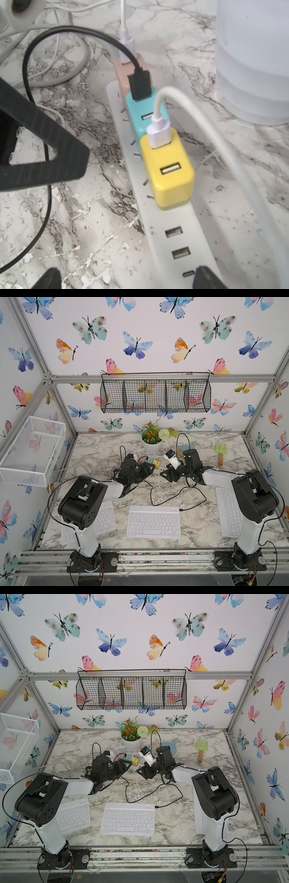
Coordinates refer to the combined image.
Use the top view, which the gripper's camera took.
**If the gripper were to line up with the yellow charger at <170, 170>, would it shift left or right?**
Right

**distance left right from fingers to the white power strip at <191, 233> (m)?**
0.050 metres to the right

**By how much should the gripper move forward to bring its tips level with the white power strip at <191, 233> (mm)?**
49 millimetres

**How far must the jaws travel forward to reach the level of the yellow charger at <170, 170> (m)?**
0.048 metres

